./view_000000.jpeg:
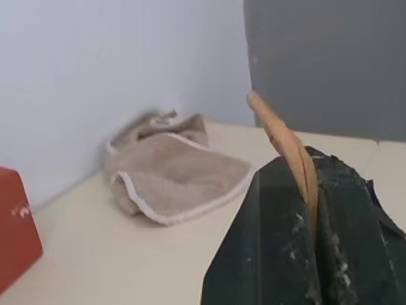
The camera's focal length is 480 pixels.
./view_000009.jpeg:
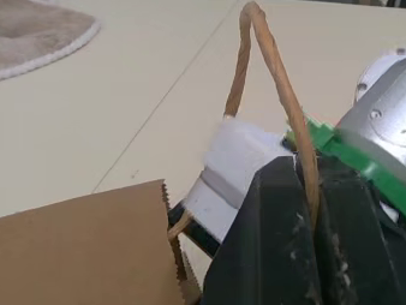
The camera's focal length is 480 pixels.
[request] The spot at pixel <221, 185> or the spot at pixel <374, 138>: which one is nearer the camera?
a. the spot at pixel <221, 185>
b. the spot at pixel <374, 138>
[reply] a. the spot at pixel <221, 185>
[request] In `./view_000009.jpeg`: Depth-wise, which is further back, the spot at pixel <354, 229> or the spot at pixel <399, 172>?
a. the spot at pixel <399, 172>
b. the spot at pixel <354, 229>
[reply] a. the spot at pixel <399, 172>
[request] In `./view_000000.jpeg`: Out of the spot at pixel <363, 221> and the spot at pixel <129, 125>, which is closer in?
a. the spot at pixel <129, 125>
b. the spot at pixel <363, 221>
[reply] b. the spot at pixel <363, 221>
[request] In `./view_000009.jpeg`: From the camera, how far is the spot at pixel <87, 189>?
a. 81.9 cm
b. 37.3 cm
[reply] b. 37.3 cm
